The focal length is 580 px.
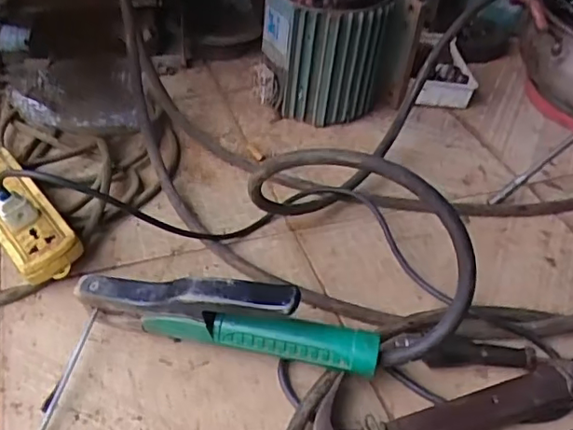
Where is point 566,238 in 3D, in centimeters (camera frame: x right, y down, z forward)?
(30.5, 2.5, 64.7)

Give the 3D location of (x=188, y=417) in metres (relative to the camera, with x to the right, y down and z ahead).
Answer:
(-0.078, 0.161, 0.458)

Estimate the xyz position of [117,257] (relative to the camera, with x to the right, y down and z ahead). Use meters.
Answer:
(-0.174, 0.044, 0.584)

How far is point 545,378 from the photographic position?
47.4 centimetres

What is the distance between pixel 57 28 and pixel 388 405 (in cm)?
81.1

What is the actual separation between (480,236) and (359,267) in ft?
0.485

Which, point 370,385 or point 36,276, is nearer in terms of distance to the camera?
point 370,385

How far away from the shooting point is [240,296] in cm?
43.8

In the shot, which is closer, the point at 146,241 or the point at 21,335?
the point at 21,335

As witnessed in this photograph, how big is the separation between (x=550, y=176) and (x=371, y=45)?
27.0cm

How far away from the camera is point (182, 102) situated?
2.772 ft

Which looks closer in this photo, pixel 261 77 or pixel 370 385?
pixel 370 385

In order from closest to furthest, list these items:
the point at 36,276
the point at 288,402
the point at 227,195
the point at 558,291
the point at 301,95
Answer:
the point at 288,402 < the point at 36,276 < the point at 558,291 < the point at 227,195 < the point at 301,95

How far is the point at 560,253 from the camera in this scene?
0.632m

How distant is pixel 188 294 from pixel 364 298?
0.634ft

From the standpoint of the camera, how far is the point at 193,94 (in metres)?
0.853

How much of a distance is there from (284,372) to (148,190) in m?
0.281

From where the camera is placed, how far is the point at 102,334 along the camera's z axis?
512mm

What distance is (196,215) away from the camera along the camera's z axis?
2.061 ft

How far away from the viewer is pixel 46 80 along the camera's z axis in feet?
2.502

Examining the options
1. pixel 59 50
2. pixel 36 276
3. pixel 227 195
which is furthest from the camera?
pixel 59 50

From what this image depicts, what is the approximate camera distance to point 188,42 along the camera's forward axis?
0.939m

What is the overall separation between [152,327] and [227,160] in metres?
0.274
